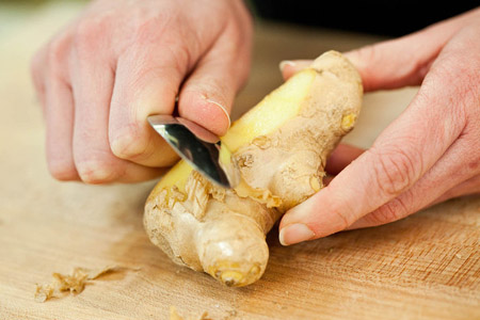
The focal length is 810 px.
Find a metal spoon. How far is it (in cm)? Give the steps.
Pixel: (197, 148)
Opposite edges: (156, 114), (238, 181)
Apparent size = sqrt((238 - 156)^2 + (181 - 114)^2) = 106 px
Physical size: about 4.6 cm
Distance = focal length * physical size / apparent size = 810 * 4.6 / 106 = 35.2 cm
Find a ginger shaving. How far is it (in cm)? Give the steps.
Pixel: (69, 283)
Opposite edges: (34, 297), (116, 267)
Apparent size = sqrt((116 - 34)^2 + (297 - 267)^2) = 87 px
Physical size: about 4.1 cm
Distance = focal length * physical size / apparent size = 810 * 4.1 / 87 = 38.2 cm
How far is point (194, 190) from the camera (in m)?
0.366
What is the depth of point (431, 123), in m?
0.363
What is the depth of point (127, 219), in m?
0.443
